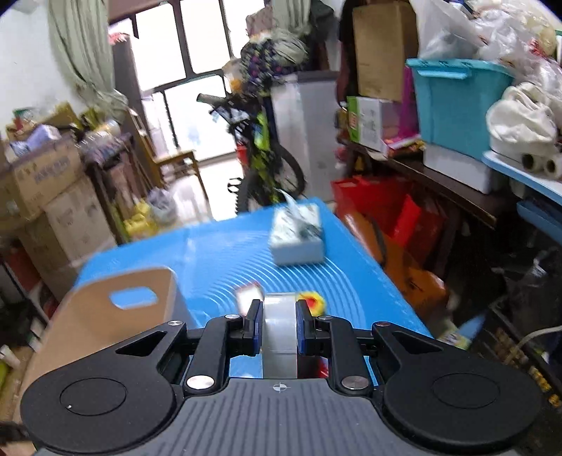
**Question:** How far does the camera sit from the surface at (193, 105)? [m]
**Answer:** Around 2.684 m.

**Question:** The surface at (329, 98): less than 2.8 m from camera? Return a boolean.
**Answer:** True

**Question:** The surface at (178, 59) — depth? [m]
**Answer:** Around 2.288 m.

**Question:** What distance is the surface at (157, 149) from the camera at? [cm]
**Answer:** Around 226.7 cm.

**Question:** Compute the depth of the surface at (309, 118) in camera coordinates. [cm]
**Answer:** Around 134.8 cm.

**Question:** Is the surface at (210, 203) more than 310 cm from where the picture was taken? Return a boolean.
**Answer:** False

